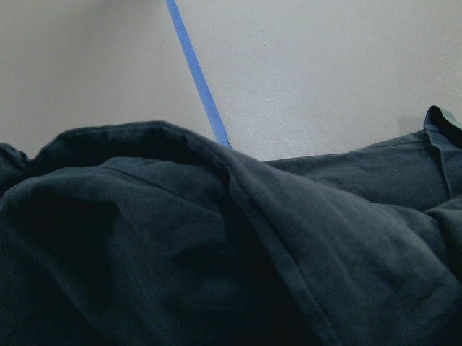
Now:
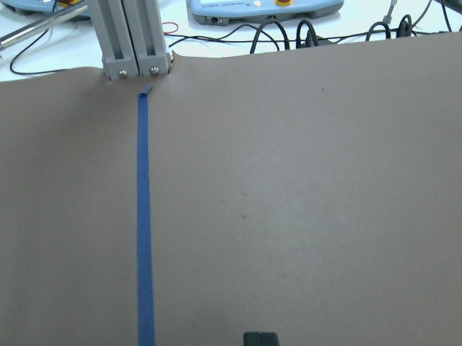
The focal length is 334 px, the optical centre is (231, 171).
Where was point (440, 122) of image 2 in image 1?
out of view
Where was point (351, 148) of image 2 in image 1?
out of view
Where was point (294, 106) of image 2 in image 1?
out of view
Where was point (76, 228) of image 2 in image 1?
[134, 45]
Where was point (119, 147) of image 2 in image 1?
out of view
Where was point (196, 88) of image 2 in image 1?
out of view
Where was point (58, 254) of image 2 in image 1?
[126, 60]
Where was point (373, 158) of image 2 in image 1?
out of view
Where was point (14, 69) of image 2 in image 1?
out of view
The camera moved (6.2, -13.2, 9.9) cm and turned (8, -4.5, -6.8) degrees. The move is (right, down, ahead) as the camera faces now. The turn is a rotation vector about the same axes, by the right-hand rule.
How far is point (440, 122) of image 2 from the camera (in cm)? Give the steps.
Match in image 1: out of view, so can't triangulate
Estimated depth ≈ 32.1 cm
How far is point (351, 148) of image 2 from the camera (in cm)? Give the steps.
Match in image 1: out of view, so can't triangulate
Estimated depth ≈ 30.3 cm
